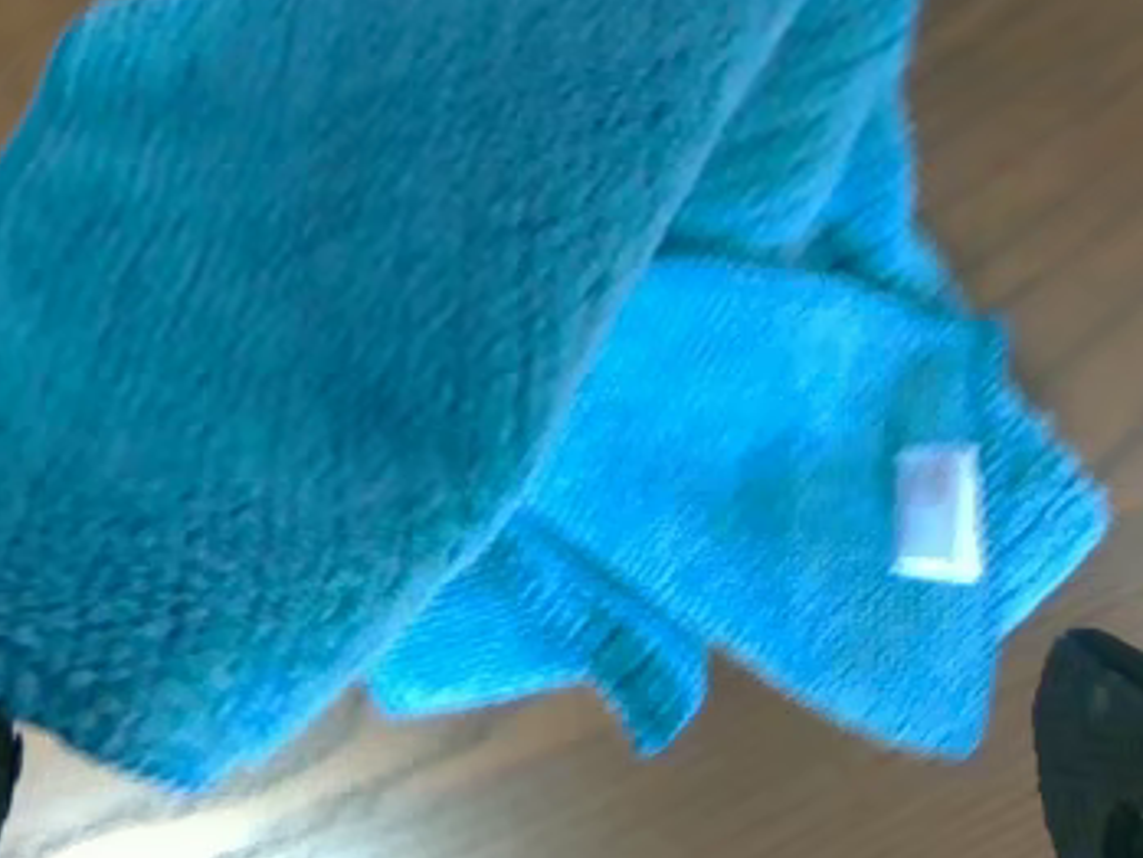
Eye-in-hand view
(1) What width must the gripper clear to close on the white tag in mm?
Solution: 16
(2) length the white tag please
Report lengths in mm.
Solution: 25
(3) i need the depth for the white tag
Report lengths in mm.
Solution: 195
